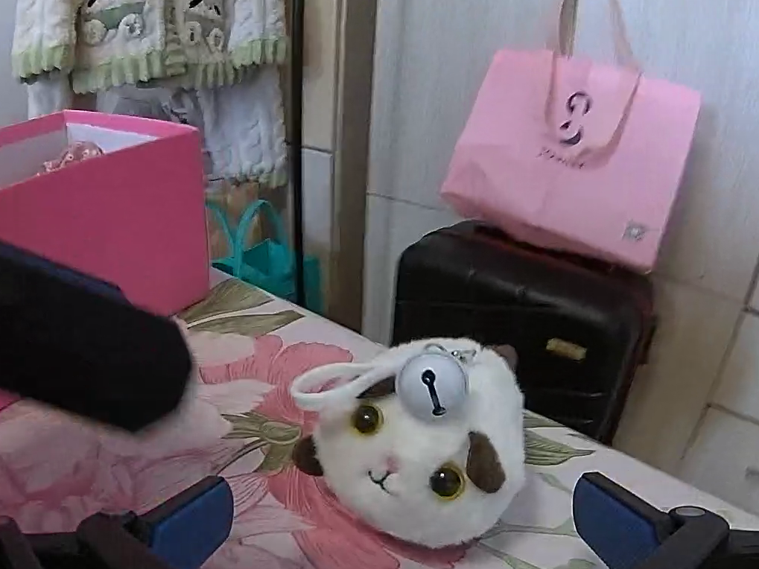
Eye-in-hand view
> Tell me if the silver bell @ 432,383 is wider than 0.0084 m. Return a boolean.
True
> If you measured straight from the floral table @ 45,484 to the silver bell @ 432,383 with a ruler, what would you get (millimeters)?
176 mm.
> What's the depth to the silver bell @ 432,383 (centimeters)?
15.6 cm.
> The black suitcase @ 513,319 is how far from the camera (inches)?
27.8 in.
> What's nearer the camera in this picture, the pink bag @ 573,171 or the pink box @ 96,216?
The pink box.
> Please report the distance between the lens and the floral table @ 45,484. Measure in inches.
7.9 in.
